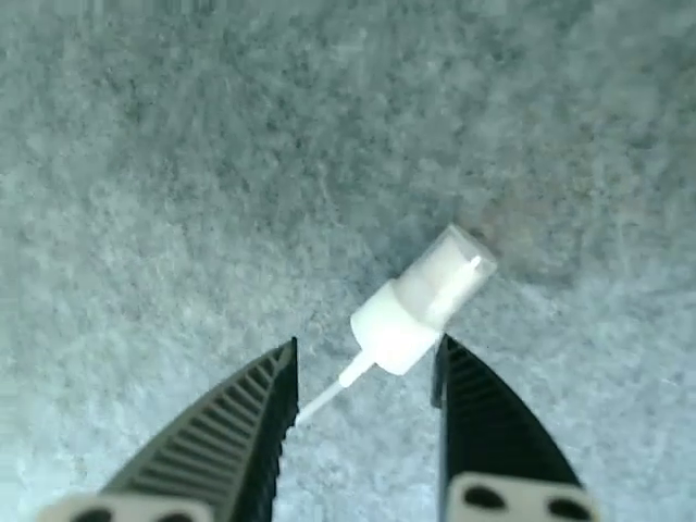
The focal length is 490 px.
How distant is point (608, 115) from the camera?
0.13m

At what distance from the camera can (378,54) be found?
0.14 meters

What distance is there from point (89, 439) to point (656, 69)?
0.886 feet

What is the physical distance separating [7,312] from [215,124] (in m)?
0.14

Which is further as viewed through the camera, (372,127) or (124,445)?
(124,445)

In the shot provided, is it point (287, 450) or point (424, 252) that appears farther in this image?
point (287, 450)

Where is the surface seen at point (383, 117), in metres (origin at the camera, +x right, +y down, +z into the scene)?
(0.010, -0.042, 0.142)

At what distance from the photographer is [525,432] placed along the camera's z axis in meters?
0.09

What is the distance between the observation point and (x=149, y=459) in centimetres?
8.3

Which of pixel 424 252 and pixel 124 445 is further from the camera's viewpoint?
pixel 124 445

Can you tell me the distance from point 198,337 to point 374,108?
0.11 m

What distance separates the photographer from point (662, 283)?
0.15 metres

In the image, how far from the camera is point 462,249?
5.56 inches

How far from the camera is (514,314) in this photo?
0.16m

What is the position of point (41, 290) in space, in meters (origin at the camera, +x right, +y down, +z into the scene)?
(-0.125, 0.011, 0.201)

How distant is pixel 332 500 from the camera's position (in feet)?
0.73

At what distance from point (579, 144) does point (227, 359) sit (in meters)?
0.15

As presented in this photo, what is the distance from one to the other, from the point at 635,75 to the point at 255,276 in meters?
0.13

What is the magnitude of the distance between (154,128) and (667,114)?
0.15 m

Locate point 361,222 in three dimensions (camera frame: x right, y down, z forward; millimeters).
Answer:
(5, -14, 158)

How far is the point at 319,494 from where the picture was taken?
22.2cm
